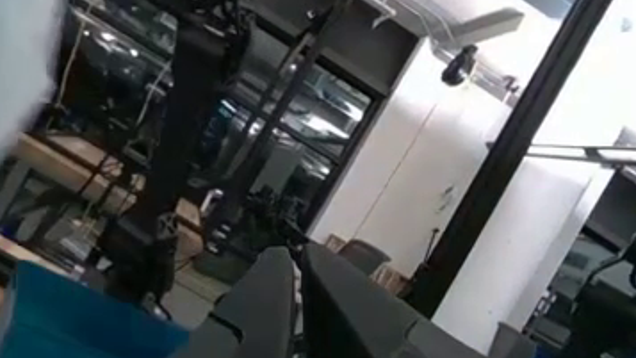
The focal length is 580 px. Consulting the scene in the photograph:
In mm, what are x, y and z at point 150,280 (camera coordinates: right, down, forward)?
(-224, 136, 750)

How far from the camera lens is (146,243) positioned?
2.379 feet

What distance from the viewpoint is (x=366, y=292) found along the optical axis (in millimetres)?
84

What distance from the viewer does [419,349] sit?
0.222 feet

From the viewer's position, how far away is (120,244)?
732 millimetres

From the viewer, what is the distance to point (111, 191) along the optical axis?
1.991m

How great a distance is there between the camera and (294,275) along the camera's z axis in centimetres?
9.1

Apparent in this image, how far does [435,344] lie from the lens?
0.228 feet

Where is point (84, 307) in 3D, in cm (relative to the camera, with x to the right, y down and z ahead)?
(-28.3, 15.6, 67.2)

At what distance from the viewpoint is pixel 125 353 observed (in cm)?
70.1

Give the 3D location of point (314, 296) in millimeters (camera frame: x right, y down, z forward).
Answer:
(-1, 18, 90)

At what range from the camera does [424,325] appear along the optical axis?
7.5 centimetres
